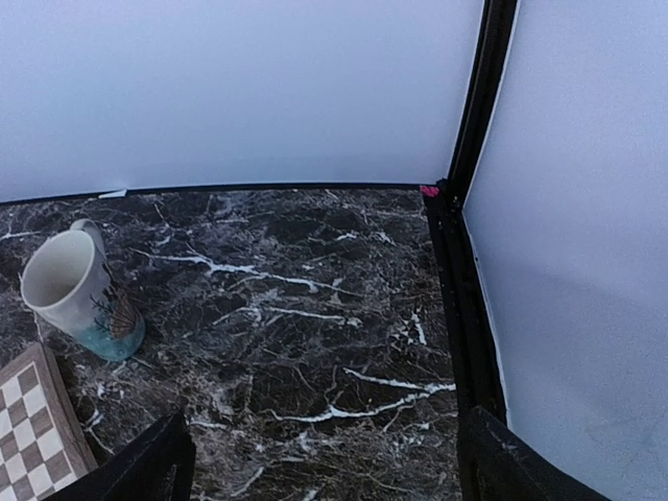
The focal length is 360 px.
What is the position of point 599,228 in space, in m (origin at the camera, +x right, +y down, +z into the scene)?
(0.211, -0.018, 0.219)

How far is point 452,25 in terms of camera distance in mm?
355

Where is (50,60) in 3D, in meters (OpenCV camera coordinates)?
(-0.408, -0.285, 0.371)

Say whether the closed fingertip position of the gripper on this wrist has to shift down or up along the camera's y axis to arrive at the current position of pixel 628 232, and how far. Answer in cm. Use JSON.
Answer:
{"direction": "up", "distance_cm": 6.5}

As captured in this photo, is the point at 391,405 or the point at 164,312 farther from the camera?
the point at 164,312

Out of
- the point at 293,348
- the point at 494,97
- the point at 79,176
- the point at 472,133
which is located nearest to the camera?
the point at 293,348

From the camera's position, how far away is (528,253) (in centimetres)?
33.5

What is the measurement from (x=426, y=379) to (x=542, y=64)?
1.123 ft

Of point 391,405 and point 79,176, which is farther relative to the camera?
point 79,176

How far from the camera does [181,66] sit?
1.330ft

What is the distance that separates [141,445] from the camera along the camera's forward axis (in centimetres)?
7.0

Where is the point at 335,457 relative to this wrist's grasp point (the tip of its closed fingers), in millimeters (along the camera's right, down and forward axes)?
(10, 138, 200)

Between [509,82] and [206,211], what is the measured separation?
0.445 m

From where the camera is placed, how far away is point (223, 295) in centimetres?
41.2

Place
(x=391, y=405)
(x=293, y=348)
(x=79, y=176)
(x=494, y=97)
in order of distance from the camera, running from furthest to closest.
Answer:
1. (x=79, y=176)
2. (x=494, y=97)
3. (x=293, y=348)
4. (x=391, y=405)

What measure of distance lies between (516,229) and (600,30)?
0.233m

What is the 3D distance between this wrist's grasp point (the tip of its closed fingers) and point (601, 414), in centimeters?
23.6

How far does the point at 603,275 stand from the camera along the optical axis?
21.2 centimetres

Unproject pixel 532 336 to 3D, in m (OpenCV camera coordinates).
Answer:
(0.211, 0.086, 0.314)

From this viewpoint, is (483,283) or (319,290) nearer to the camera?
(319,290)

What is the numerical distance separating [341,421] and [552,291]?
0.767 ft

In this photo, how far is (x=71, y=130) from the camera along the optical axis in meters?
0.471

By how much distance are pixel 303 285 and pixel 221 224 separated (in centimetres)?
15.5

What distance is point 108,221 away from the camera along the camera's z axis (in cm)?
50.2

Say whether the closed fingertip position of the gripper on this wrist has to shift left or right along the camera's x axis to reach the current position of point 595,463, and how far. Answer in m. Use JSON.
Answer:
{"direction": "right", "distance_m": 0.203}

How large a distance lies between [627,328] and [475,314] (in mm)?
219

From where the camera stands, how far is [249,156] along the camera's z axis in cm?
52.2
